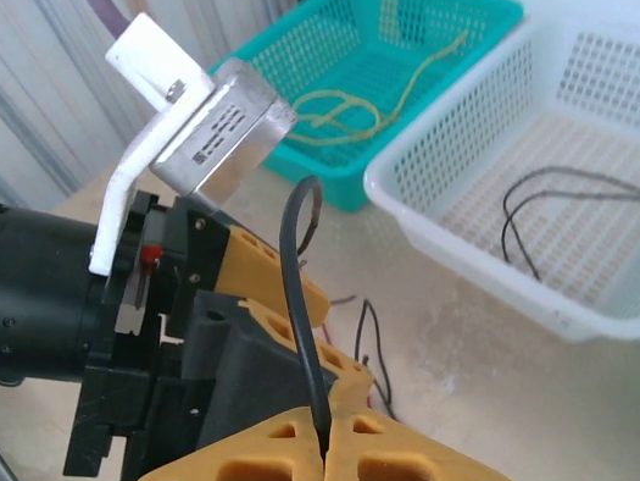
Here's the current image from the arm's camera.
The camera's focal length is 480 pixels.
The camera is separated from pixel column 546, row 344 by 425 mm.
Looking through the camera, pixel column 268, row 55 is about 631 mm away.
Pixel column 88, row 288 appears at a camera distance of 151 mm.
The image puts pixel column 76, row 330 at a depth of 148 mm.
